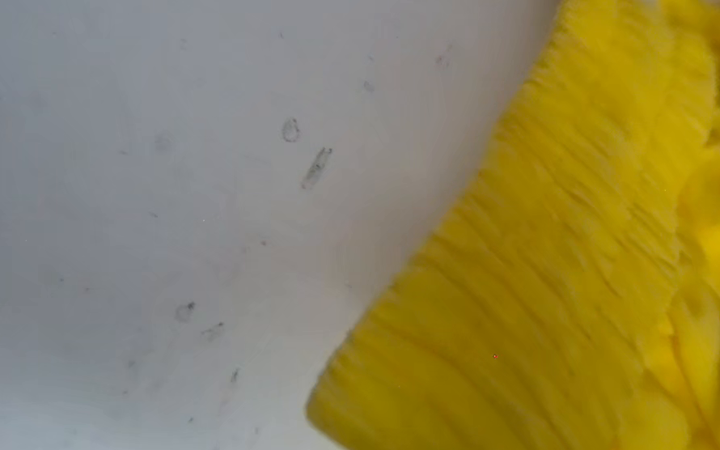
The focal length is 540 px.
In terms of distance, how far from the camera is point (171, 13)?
0.490 feet

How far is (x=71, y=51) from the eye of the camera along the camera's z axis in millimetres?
147

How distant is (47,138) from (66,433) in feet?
0.205

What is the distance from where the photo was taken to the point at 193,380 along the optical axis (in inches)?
5.77

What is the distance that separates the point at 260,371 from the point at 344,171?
52 millimetres

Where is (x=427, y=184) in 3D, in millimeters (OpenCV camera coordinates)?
(20, -11, 152)

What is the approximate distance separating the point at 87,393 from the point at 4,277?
0.098ft

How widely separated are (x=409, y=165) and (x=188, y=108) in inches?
2.18

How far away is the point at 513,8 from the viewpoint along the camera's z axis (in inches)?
6.11

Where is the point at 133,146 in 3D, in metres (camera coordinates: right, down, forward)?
(-0.051, -0.017, 0.148)

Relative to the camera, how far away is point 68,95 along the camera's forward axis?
147 mm

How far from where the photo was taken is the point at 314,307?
5.87 inches

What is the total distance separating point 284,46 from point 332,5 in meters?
0.016

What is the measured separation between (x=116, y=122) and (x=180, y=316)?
0.045m

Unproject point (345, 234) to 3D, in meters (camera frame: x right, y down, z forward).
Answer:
(-0.002, 0.002, 0.150)

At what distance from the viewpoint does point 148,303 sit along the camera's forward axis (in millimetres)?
147

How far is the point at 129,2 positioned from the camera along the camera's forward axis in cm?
14.9

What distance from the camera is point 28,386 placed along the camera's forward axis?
0.144 meters
